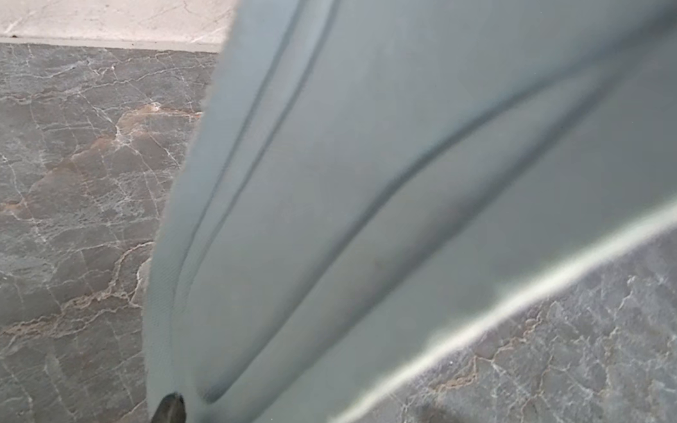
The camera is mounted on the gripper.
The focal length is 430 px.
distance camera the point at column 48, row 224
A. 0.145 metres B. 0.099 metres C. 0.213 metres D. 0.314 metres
A
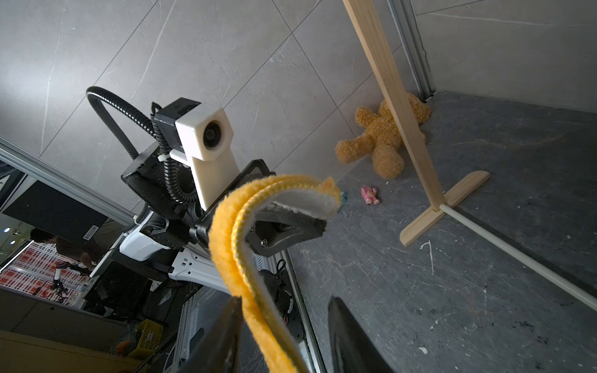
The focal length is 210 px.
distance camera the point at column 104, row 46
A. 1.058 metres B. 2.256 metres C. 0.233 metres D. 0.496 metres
D
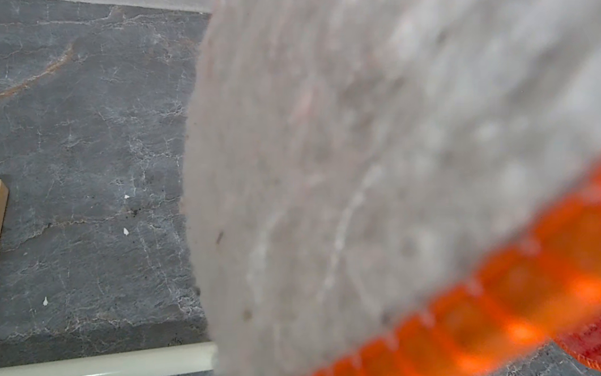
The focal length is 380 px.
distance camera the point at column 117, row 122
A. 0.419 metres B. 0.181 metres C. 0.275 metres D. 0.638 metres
C
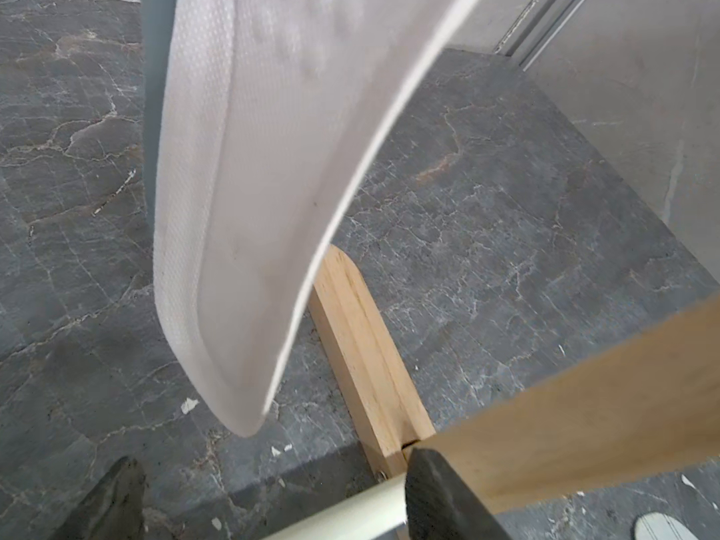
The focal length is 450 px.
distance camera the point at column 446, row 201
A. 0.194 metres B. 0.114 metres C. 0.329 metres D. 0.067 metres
C
